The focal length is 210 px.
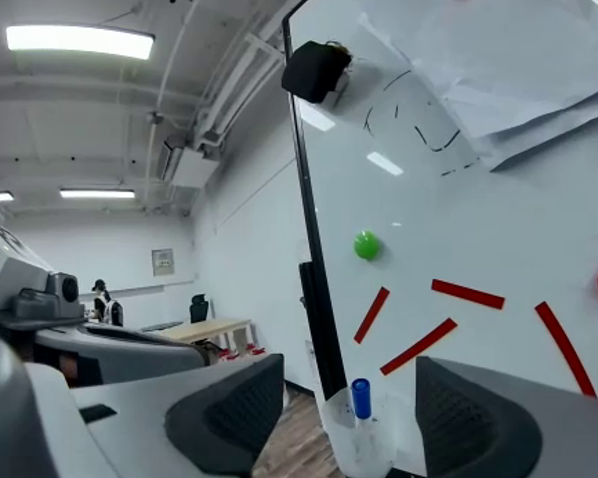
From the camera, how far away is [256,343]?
2427 millimetres

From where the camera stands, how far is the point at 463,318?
0.134 metres

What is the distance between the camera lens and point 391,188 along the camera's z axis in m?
0.193

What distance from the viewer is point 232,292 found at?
289.0 centimetres

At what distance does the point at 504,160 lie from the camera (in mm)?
111

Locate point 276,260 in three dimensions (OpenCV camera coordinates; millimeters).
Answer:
(-209, 199, 1975)

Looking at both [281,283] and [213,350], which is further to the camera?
[213,350]

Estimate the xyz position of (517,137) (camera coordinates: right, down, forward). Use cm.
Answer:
(15.9, -8.4, 9.8)

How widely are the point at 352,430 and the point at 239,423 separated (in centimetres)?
16.2

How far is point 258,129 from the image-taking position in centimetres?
230.8

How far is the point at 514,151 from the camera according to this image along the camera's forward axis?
0.101 metres

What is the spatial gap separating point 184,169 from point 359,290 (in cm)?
329.5

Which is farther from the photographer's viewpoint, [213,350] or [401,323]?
[213,350]

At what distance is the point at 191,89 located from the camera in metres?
2.222

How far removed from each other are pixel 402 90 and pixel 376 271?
19.8cm

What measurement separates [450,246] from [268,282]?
2057 millimetres

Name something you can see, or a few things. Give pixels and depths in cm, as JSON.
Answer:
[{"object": "marker", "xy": [361, 399], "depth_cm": 14.3}]
